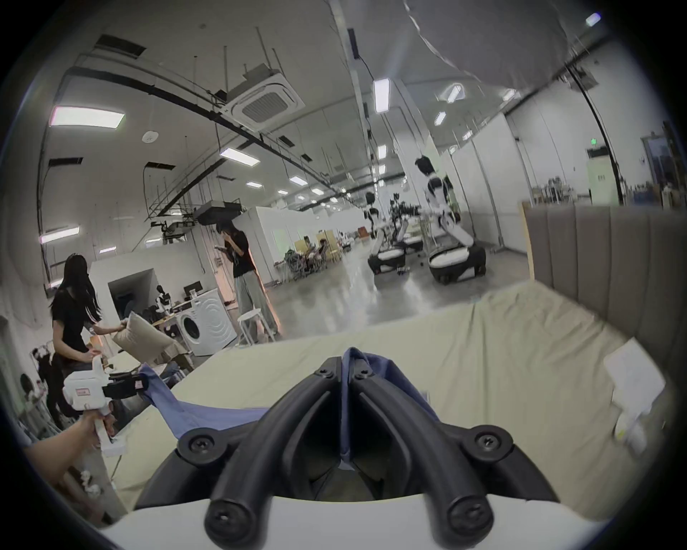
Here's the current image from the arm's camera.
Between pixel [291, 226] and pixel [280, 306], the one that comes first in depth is pixel [280, 306].
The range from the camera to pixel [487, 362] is 0.44 m.
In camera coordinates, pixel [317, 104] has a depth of 4.87 m.
